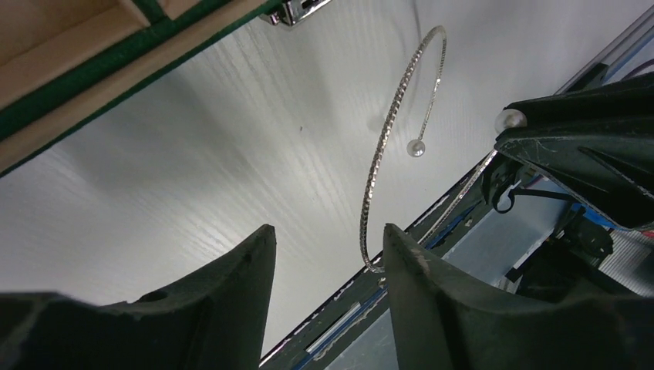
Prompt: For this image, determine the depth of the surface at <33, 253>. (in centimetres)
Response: 12.6 centimetres

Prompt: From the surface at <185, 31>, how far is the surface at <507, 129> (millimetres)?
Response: 164 millimetres

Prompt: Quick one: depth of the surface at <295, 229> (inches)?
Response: 8.4 inches

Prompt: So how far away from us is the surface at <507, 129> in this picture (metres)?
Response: 0.174 metres

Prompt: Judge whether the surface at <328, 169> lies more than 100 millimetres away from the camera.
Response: Yep

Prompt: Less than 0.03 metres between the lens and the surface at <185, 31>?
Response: Nope

